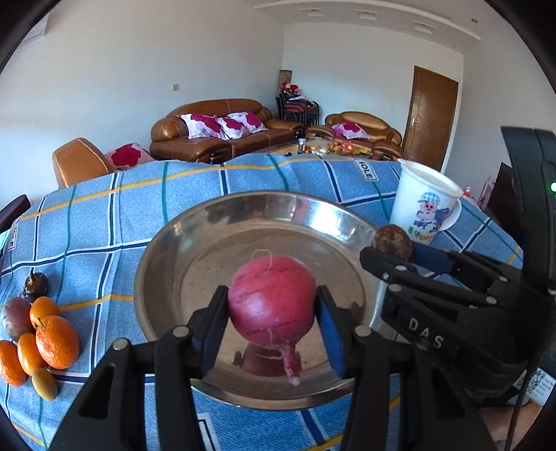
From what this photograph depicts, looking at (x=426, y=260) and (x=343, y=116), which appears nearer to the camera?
(x=426, y=260)

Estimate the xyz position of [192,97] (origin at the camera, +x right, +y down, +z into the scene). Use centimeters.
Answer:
(-106.5, -187.9, 226.2)

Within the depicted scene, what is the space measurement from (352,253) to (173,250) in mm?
187

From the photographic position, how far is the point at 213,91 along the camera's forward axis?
2.48 metres

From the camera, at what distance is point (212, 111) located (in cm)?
235.0

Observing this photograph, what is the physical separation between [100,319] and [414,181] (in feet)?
1.21

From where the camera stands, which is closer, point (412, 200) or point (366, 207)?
point (412, 200)

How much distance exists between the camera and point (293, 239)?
0.24 metres

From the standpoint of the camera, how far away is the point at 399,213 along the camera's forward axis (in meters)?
0.26

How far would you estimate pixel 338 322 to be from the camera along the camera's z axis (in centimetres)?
8.0

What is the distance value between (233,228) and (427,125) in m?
4.38

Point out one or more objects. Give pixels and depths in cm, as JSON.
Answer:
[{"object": "blue checked tablecloth", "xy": [104, 215], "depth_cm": 21.2}, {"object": "steel bowl", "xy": [181, 243], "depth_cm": 20.1}, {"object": "round red fruit", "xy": [272, 300], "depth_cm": 9.1}]

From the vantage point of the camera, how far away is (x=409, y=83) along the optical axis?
2.43m

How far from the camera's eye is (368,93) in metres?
2.93

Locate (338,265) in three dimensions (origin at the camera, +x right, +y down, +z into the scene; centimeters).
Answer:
(6.9, 2.9, 21.4)

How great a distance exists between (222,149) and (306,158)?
6.204 feet

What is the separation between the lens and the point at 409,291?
0.279 feet

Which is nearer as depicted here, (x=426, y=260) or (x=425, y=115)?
(x=426, y=260)
